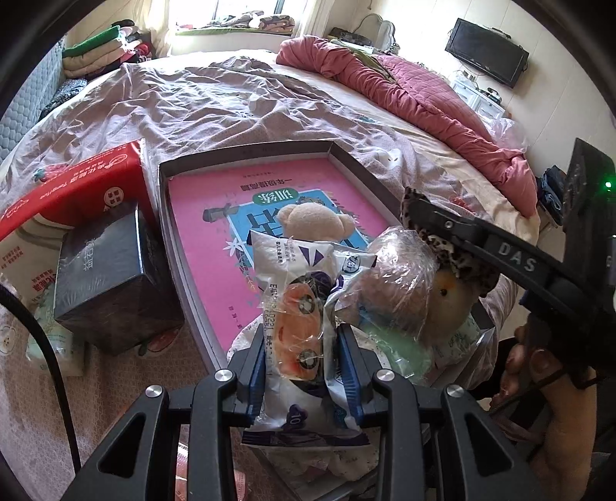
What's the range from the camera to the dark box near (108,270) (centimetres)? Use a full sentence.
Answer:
In camera coordinates, the dark box near (108,270) has a depth of 9.6cm.
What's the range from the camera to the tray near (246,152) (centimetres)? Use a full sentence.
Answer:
In this image, the depth of the tray near (246,152) is roughly 23.9cm.
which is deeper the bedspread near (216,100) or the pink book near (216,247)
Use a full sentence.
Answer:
Of the bedspread near (216,100) and the pink book near (216,247), the camera is farther from the bedspread.
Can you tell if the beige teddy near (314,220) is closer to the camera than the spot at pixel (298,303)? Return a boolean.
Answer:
False
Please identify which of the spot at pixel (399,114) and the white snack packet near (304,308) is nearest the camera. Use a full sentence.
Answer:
Out of the spot at pixel (399,114) and the white snack packet near (304,308), closest to the camera is the white snack packet near (304,308).
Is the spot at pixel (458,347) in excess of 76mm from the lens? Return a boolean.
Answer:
True
